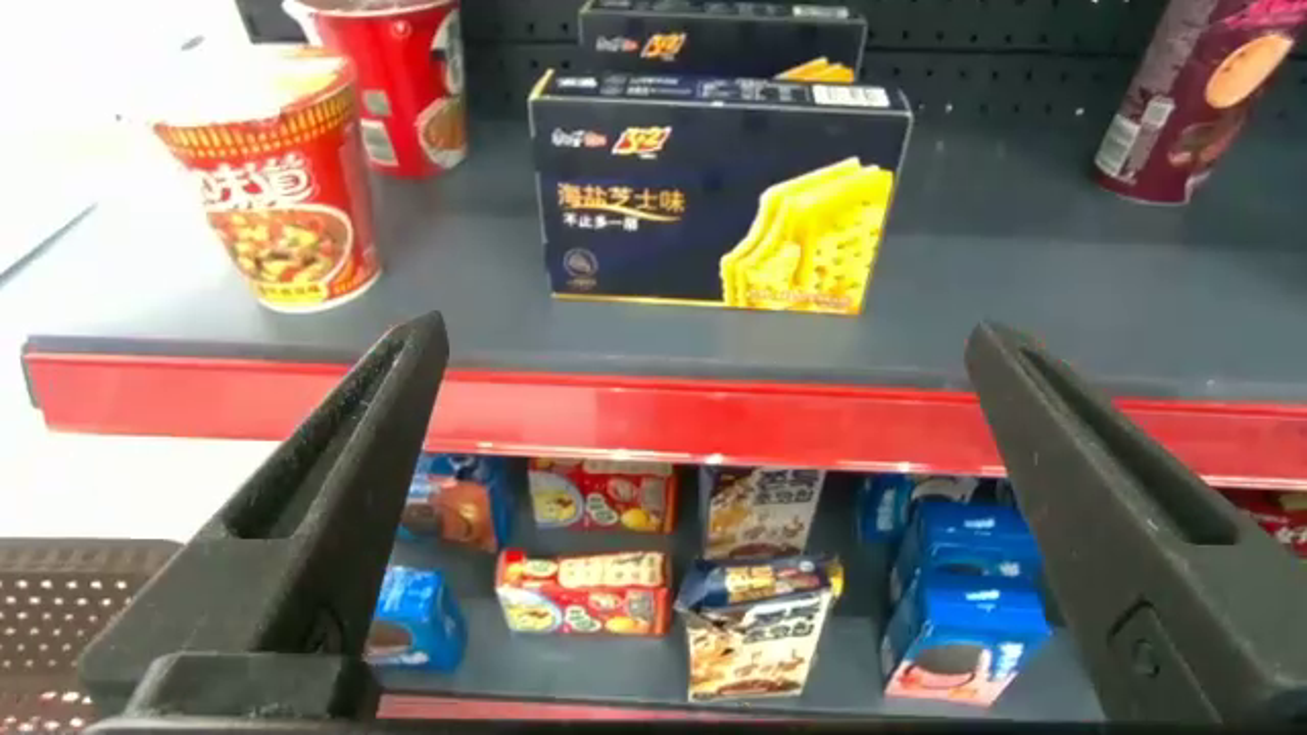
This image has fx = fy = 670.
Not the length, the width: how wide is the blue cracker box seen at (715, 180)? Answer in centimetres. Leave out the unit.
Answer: 9.5
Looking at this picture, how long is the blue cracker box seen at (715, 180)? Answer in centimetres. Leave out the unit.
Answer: 14.6
